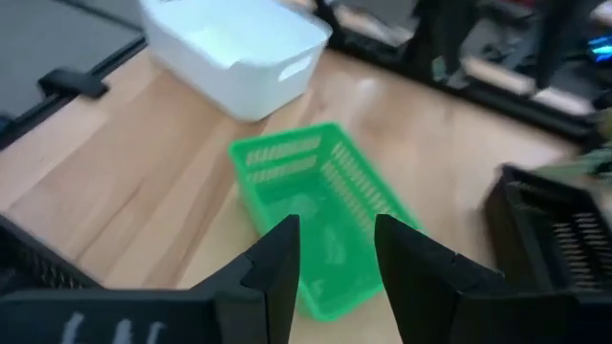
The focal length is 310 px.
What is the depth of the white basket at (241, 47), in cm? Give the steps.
Physical span ~ 18.0 cm
Opposite edges: (161, 60), (316, 60)
Span in pixels = 316 - 161 = 155 px
Distance = focal length * physical span / span in pixels = 310 * 18.0 / 155 = 36.0 cm
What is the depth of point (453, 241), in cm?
30.4
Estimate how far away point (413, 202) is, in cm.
32.4
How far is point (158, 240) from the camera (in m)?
0.23
